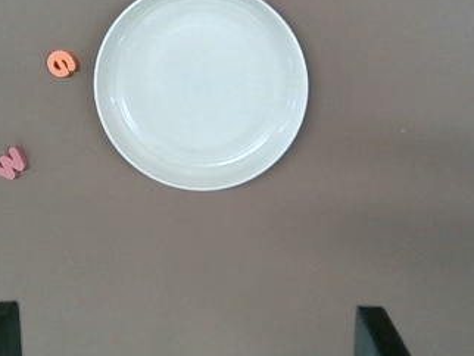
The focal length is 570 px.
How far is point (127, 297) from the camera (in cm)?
60.8
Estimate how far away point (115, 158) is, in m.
0.573
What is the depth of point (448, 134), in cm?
55.3
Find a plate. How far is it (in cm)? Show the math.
Position in the image: (202, 75)
Edges: (94, 86), (306, 86)
Size in the image = 306 - 94 = 212 px
True size ≈ 19.9 cm
Depth = focal length · true size / size in the image = 570 · 19.9 / 212 = 53.5 cm
